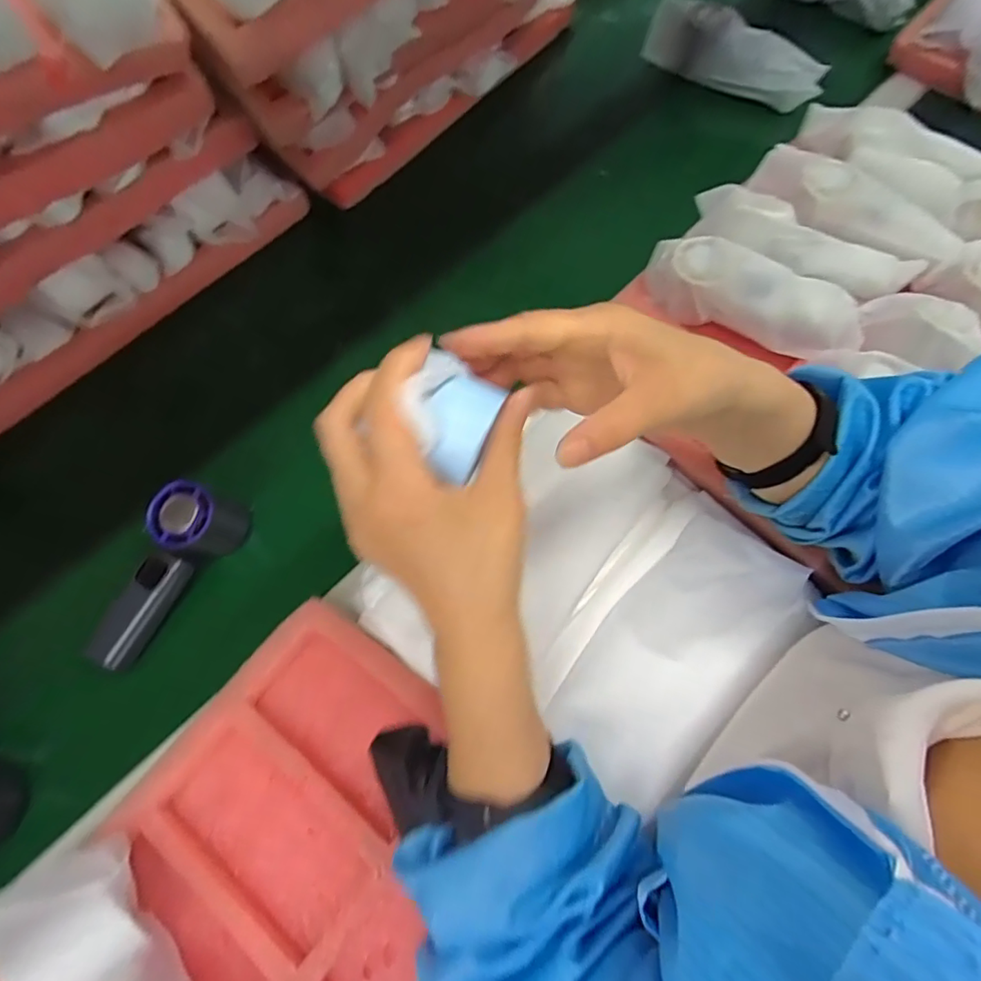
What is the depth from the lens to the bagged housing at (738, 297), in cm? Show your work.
Edges: (644, 269), (861, 334)
Physical size across the view: about 19.6 cm
Size in pixels = sqrt((861 - 644)^2 + (334 - 269)^2) = 227 px
Focal length: about 540 px
Depth = focal length * physical size / size in pixels = 540 * 19.6 / 227 = 46.6 cm
